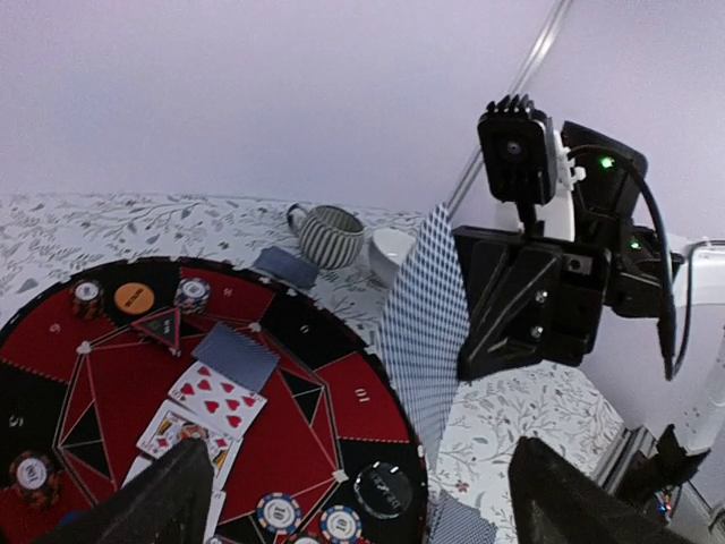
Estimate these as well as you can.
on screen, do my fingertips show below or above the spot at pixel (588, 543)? above
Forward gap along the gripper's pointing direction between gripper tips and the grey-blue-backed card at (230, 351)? 10.3 inches
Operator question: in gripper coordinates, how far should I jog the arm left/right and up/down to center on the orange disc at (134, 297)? left by 10.4 inches and down by 4.6 inches
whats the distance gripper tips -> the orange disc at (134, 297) 15.8 inches
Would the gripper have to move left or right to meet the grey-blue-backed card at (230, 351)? left
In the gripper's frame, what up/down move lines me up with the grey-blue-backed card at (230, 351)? down by 6.7 inches
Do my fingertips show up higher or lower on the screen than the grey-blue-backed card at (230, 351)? lower
